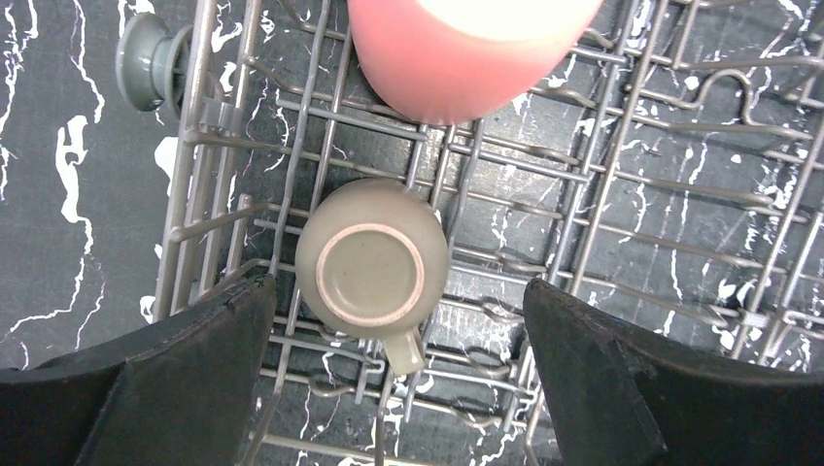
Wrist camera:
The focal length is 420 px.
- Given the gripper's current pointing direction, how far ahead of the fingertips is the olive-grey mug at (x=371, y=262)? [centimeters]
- 0.9 cm
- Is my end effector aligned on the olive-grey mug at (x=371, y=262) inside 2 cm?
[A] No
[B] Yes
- [B]
